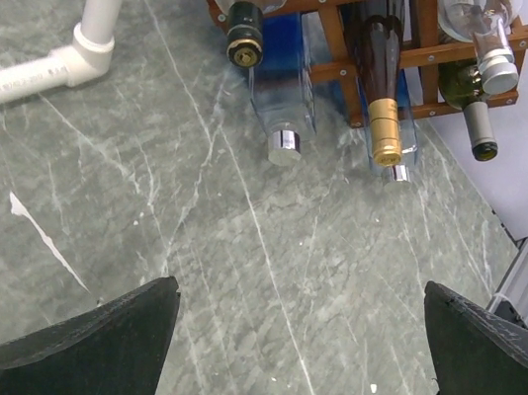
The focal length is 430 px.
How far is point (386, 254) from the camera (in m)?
0.57
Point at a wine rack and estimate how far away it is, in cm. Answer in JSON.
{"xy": [424, 53], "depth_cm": 49.9}
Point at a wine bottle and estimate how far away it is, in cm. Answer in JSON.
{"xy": [246, 34], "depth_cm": 33.9}
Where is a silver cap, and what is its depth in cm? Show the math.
Pixel: (285, 140)
Edges: (284, 129), (284, 165)
Apparent span = 165 - 129 = 36 px
Real span ≈ 3.6 cm
Depth = focal length × real span / apparent span = 430 × 3.6 / 36 = 43.0 cm
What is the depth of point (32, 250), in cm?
34.2
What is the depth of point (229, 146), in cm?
48.7
